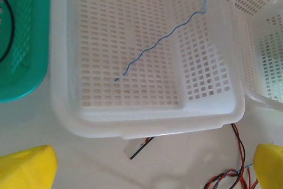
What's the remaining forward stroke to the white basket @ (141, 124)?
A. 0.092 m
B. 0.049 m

A. 0.092 m

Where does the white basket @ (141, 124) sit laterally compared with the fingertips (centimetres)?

left 1.2 cm

